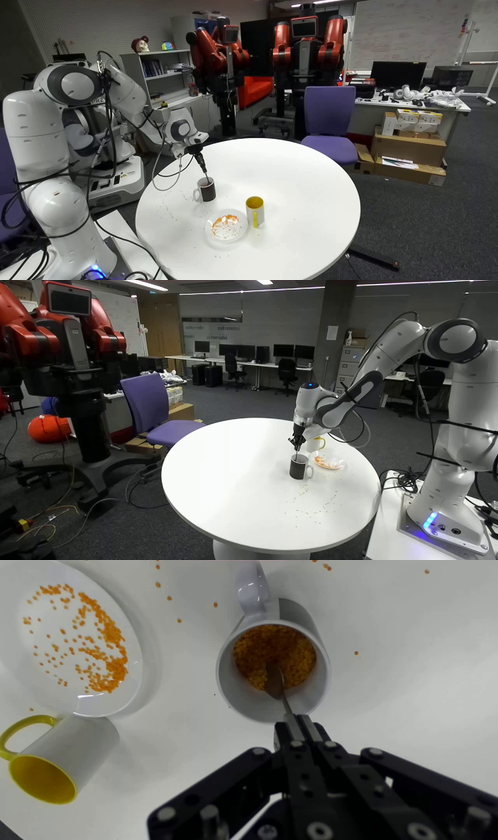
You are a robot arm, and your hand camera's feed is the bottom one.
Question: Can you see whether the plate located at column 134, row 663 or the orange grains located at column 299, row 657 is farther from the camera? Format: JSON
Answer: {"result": "plate"}

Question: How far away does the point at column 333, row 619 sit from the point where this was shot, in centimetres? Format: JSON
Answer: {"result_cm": 28.2}

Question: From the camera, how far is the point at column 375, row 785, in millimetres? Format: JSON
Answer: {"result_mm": 96}

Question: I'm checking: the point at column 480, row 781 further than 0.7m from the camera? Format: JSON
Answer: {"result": false}

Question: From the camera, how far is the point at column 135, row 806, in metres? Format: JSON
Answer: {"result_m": 0.480}

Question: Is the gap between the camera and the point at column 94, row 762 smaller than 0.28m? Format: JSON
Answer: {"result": false}

